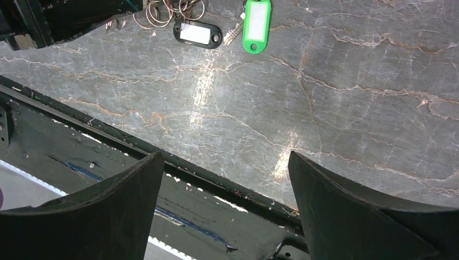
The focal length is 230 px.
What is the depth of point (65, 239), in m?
0.061
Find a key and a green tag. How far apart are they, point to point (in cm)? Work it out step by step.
Key: at (231, 35), depth ≈ 21.7 cm
Green tag: at (252, 25), depth ≈ 20.6 cm
Difference across the image ≈ 1.9 cm
Depth difference = 21.7 - 20.6 = 1.1 cm
Distance = √(difference across the image² + depth difference²) = √(1.9² + 1.1²) = 2.2 cm
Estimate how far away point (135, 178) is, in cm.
10.6
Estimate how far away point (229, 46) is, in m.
0.221
